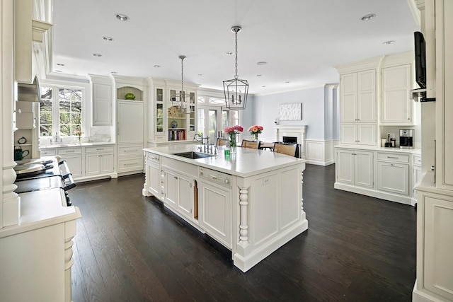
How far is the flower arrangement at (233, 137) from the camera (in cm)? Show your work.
Edges: (234, 125), (234, 150)
Physical size ≈ 34.3 cm
Size in pixels = 150 - 125 = 25 px
Focal length ≈ 230 px
Distance = focal length × physical size / size in pixels = 230 × 34.3 / 25 = 315.6 cm
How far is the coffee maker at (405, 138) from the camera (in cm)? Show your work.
Edges: (406, 129), (406, 148)
Physical size ≈ 35.2 cm
Size in pixels = 148 - 129 = 19 px
Distance = focal length × physical size / size in pixels = 230 × 35.2 / 19 = 426.1 cm
